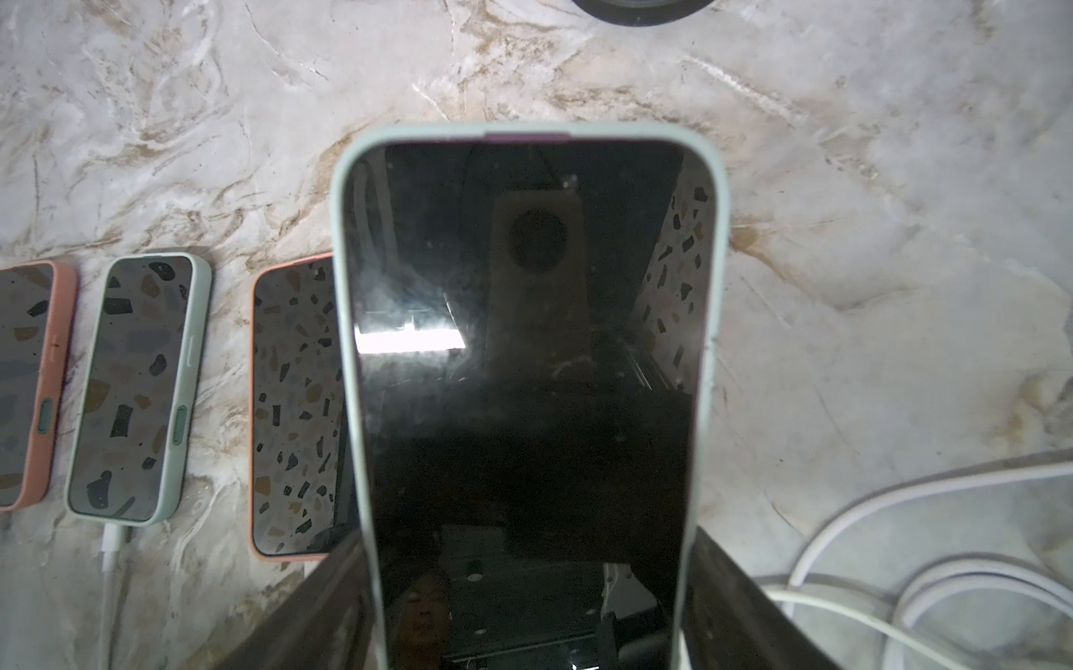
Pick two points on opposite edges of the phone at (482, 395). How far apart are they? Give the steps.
True size ≈ 7.7 cm
Edges: (346, 395), (712, 395)
Apparent size = 712 − 346 = 366 px
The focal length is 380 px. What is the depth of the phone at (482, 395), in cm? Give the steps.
Depth = focal length × true size / apparent size = 380 × 7.7 / 366 = 8.0 cm
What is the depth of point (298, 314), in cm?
21.0
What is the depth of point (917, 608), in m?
0.144
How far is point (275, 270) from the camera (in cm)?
21.7
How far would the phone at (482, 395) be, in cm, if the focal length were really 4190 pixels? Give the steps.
Depth = focal length × true size / apparent size = 4190 × 7.7 / 366 = 88.2 cm
